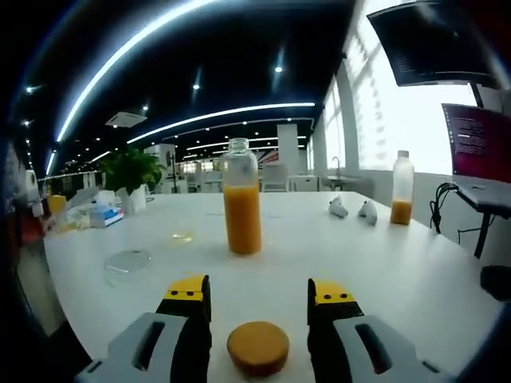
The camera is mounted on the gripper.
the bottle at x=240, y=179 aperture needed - 6.4 cm.
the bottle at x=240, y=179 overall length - 20.9 cm.
